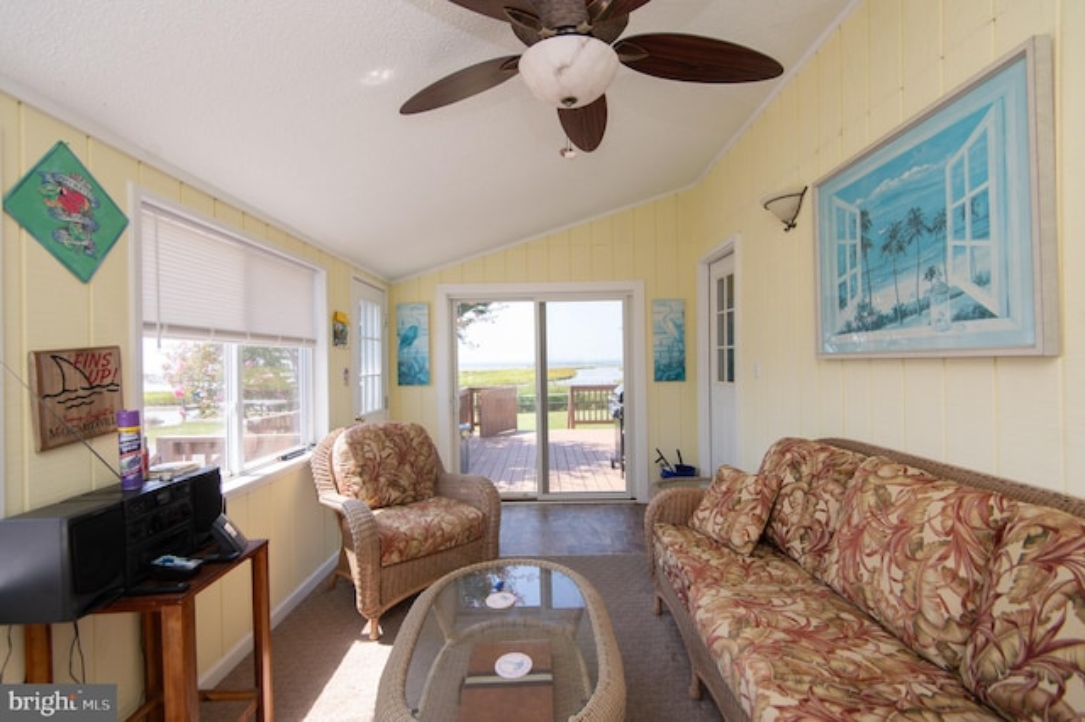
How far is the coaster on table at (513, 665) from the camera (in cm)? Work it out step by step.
Endpoints: (494, 666), (532, 666)
Actual span ≈ 11.7 cm
Apparent span = 532 - 494 = 38 px
Focal length ≈ 460 px
Distance = focal length × actual span / apparent span = 460 × 11.7 / 38 = 141.6 cm
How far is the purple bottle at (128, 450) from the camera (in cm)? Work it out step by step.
Endpoints: (127, 409), (133, 490)
Actual span ≈ 25.6 cm
Apparent span = √((133 - 127)² + (490 - 409)²) = 81 px
Distance = focal length × actual span / apparent span = 460 × 25.6 / 81 = 145.4 cm
